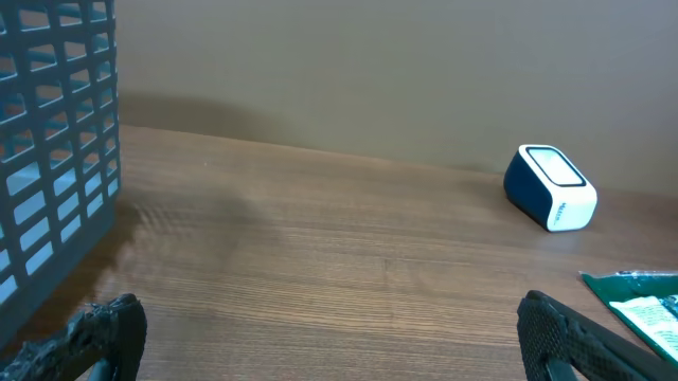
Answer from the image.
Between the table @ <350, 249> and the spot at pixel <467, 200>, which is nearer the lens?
The table @ <350, 249>
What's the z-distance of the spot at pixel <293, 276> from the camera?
340 millimetres
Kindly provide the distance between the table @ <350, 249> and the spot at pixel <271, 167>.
208 millimetres
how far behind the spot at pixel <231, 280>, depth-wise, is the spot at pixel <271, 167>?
207 millimetres
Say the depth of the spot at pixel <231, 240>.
370 millimetres
